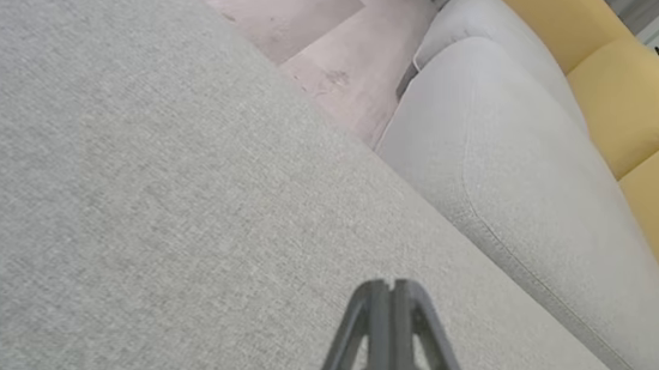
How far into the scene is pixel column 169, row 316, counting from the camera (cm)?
about 18.6 centimetres
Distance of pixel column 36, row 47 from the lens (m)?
about 0.241 metres
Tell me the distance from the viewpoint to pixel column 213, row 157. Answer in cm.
about 26.2 centimetres
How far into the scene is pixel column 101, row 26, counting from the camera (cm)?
about 28.2 centimetres
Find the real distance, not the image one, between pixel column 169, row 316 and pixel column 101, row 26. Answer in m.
about 0.157 metres
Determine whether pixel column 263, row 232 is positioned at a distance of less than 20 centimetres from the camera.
no
